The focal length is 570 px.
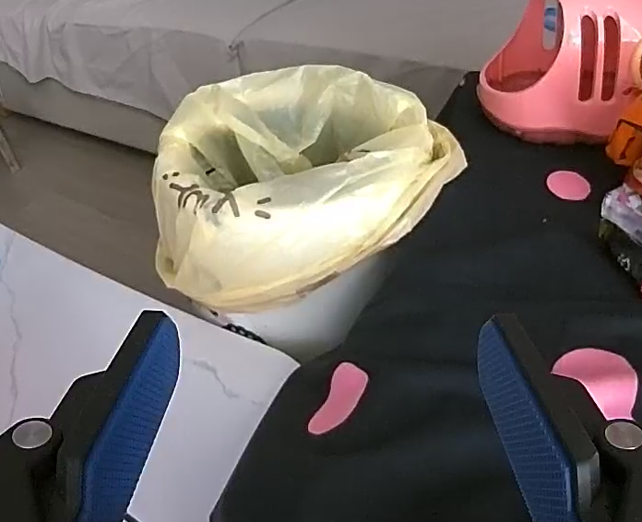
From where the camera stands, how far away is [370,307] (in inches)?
14.59

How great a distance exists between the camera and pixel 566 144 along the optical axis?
0.48 metres

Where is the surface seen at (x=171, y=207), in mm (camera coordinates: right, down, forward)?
(-119, -41, 437)

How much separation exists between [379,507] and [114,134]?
139.5cm

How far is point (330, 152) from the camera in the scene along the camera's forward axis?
1.755ft

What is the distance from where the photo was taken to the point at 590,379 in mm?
287

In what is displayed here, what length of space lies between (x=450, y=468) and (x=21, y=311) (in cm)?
43.3

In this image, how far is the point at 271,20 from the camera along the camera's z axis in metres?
1.06

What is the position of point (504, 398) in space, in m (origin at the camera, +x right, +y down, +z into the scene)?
(0.034, 0.027, 0.100)

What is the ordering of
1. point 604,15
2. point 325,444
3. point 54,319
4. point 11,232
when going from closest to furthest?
point 325,444, point 604,15, point 54,319, point 11,232

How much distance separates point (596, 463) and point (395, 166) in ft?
1.19

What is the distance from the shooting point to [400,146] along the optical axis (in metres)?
0.44

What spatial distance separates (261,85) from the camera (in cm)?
54.9

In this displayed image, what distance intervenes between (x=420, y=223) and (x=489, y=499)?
0.23m

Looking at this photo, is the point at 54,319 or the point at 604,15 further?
the point at 54,319

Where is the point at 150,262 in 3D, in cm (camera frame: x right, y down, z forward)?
(-36.2, 1.0, 117.4)

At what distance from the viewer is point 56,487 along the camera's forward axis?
72 mm

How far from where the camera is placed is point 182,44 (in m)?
1.10

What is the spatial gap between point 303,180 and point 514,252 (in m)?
0.16

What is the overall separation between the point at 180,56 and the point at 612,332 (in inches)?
41.45

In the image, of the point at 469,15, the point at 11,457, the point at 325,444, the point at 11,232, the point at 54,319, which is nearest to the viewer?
the point at 11,457

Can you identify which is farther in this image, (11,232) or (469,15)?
(469,15)

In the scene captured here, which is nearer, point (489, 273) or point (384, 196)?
point (489, 273)
